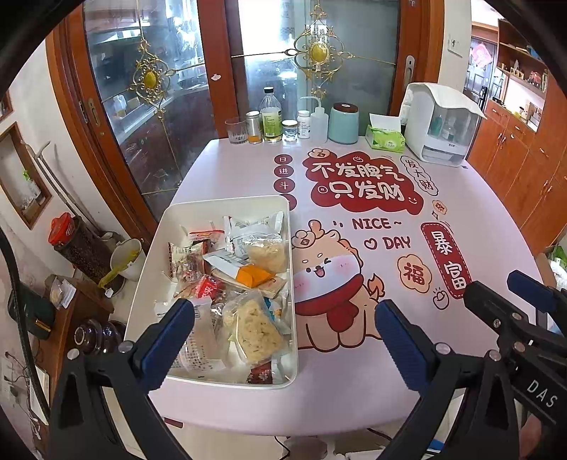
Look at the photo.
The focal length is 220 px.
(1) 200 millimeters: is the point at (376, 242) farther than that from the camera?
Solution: yes
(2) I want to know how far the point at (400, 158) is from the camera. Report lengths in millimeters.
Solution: 644 millimeters
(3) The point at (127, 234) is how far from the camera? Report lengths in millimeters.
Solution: 1176 millimeters
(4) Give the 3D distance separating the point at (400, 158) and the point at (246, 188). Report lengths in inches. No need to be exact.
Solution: 21 inches
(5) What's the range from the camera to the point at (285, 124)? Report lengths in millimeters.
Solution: 679 millimeters
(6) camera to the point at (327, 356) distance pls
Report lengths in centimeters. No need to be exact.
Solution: 29 centimeters
